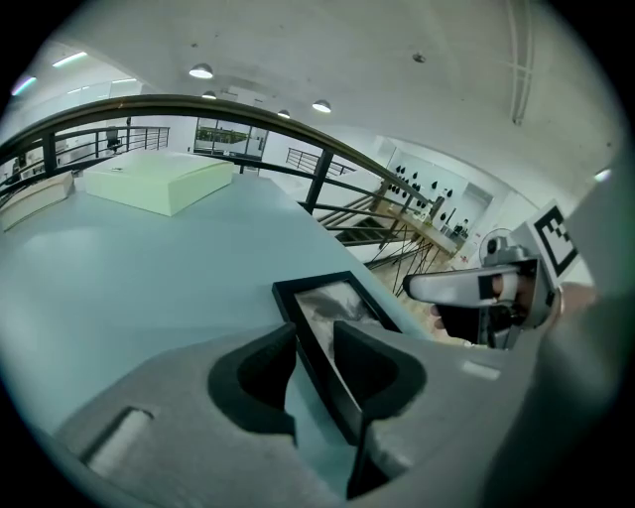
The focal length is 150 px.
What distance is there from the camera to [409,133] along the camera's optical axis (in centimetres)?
256.0

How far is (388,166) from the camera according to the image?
4417mm

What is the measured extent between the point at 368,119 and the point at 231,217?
186.74 inches

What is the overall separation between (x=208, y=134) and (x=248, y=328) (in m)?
6.859

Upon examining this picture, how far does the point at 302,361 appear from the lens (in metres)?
0.100

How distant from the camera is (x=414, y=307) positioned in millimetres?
1324

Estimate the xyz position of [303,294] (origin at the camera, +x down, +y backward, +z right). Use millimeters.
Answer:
(45, -148, -14)

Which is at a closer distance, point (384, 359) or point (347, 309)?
point (384, 359)

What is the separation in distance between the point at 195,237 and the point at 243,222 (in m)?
0.083

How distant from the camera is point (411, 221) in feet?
3.646

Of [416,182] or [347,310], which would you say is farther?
[416,182]

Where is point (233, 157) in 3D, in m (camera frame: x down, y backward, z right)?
(-0.395, -0.529, -0.353)

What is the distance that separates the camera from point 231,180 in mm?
397

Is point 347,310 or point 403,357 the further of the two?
point 347,310

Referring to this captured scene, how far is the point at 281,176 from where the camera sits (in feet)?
17.845

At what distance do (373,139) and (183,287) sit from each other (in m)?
5.096

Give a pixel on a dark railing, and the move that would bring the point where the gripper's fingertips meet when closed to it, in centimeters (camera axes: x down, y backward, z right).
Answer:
(297, 130), offset (-59.4, -45.7, -9.5)

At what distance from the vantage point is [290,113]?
440.1 cm
